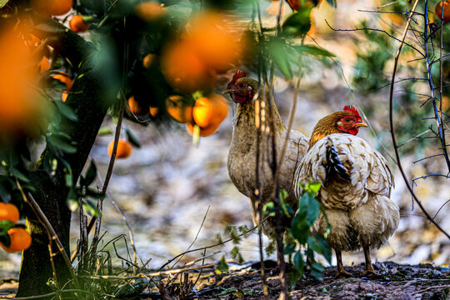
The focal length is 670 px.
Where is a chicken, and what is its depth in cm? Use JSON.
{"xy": [350, 187], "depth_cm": 145.1}
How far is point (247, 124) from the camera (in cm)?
172.3
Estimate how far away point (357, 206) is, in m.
1.476
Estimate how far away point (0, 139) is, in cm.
109.6
